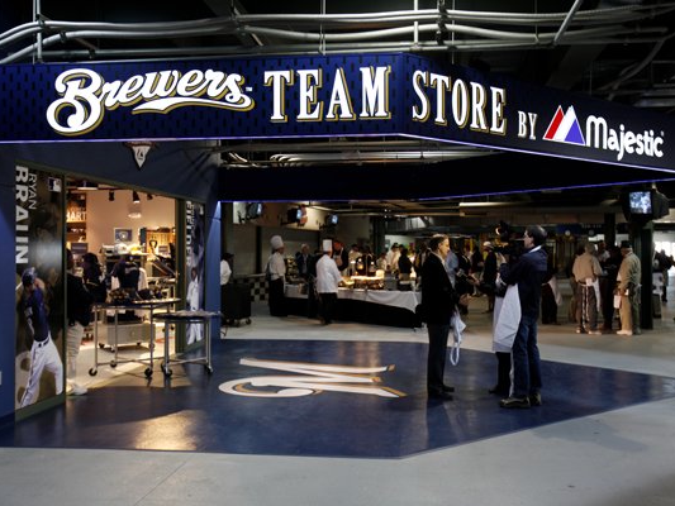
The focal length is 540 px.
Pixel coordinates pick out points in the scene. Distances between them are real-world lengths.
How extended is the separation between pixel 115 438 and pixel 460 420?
2930mm

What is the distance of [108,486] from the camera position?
3.49 metres

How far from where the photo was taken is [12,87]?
438cm

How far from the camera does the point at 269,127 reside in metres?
4.31

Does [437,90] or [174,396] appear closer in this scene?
[437,90]

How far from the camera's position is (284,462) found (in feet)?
12.7

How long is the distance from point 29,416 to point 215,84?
3.49 m

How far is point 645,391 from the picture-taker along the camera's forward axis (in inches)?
226

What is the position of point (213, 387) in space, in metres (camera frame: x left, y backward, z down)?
(1.39, -6.10, 1.52)

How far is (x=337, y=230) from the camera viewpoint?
78.0 ft

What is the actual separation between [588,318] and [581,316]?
183mm

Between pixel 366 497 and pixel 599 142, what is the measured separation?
14.0 ft

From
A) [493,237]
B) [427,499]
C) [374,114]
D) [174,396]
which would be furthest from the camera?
[493,237]

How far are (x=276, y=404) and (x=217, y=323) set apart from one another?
4.47 meters

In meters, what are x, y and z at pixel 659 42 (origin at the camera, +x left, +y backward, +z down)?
(-3.48, -5.72, -2.28)

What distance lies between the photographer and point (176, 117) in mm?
4337

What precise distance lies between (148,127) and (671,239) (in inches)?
1427

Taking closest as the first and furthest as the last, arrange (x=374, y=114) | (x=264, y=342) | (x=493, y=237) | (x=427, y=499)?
(x=427, y=499) → (x=374, y=114) → (x=264, y=342) → (x=493, y=237)

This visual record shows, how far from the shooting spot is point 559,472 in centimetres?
363

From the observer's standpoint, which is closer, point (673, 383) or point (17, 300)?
point (17, 300)

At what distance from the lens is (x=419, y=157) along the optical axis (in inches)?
406

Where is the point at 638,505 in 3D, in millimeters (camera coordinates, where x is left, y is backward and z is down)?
(-1778, -3124, 1491)

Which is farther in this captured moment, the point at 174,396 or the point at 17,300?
the point at 174,396
